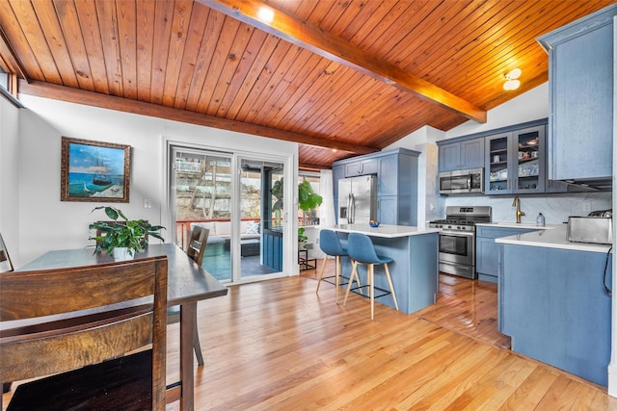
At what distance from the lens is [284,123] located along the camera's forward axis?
4.08 m

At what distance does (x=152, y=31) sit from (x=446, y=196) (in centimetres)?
510

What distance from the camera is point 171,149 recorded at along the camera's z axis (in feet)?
11.2

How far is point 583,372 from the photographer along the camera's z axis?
1.75 m

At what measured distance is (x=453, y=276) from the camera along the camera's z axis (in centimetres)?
434

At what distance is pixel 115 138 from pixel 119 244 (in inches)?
79.0

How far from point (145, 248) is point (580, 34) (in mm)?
3459

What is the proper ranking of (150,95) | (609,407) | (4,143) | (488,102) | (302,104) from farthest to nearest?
(488,102), (302,104), (150,95), (4,143), (609,407)

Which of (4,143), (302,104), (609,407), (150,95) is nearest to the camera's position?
(609,407)

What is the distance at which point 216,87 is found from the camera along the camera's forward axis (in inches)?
122

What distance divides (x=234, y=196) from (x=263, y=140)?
1.00 metres

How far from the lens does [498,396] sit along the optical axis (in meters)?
1.59

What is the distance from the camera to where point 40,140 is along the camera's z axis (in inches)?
105

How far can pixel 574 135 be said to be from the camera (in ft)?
5.79

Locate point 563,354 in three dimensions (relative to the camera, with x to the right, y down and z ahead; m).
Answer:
(1.78, 1.04, 1.84)

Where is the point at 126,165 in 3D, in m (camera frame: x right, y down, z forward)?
(-2.10, -0.47, 3.05)

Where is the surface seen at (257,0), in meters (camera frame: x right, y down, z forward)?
(-0.40, -1.63, 2.10)

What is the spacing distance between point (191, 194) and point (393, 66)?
3.04 metres

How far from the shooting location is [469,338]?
2279 mm

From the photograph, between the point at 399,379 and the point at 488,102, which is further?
the point at 488,102

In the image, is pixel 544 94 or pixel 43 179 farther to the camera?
pixel 544 94

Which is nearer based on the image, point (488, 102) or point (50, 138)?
point (50, 138)

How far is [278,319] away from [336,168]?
3845 mm
